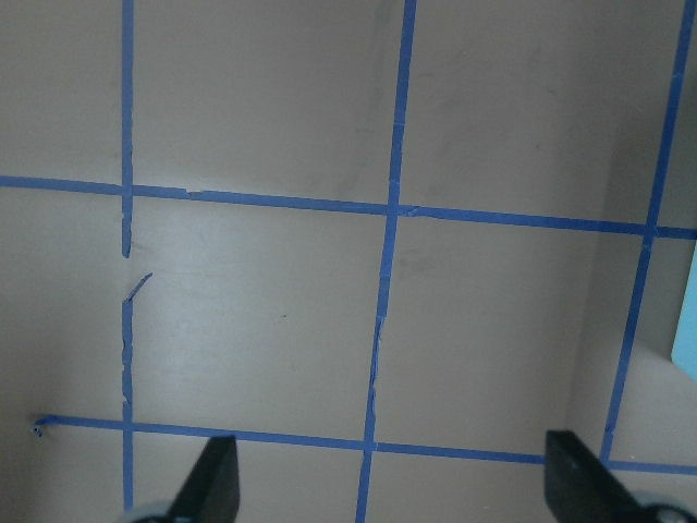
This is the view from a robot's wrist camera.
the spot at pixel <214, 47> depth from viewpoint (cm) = 44.3
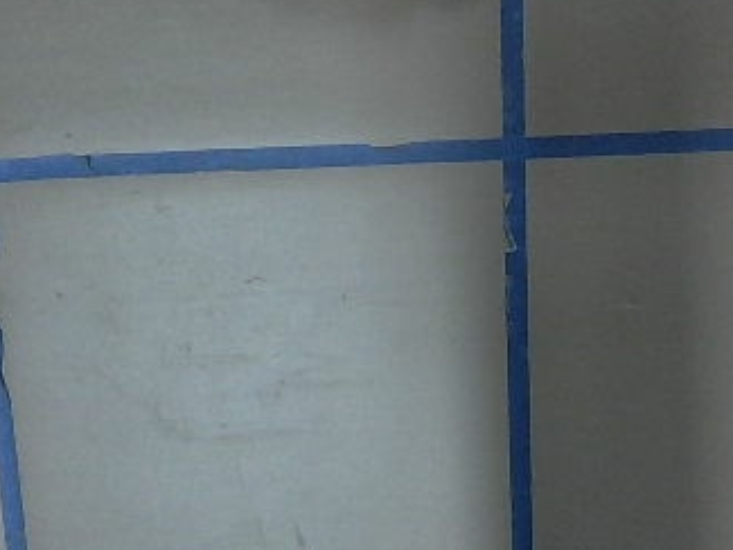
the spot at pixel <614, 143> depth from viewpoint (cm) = 46.1
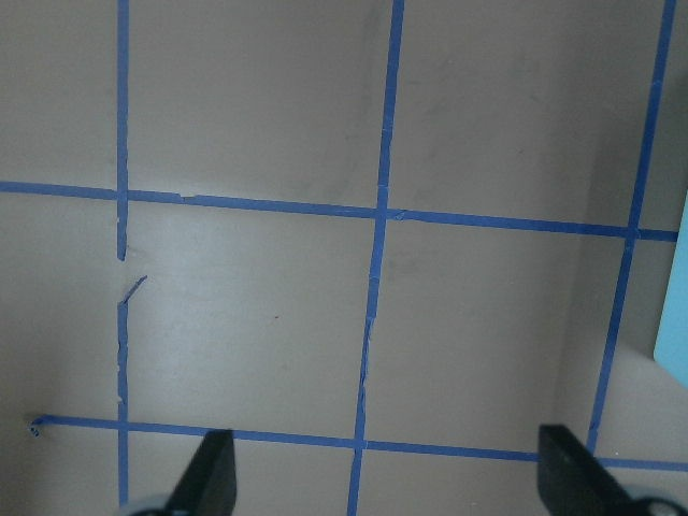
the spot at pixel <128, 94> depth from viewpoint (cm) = 45.7
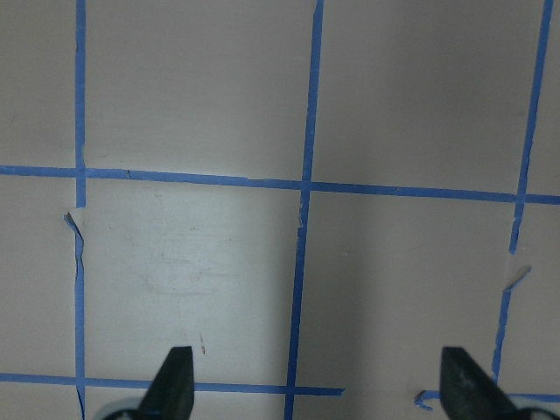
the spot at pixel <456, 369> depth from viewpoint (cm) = 13.2
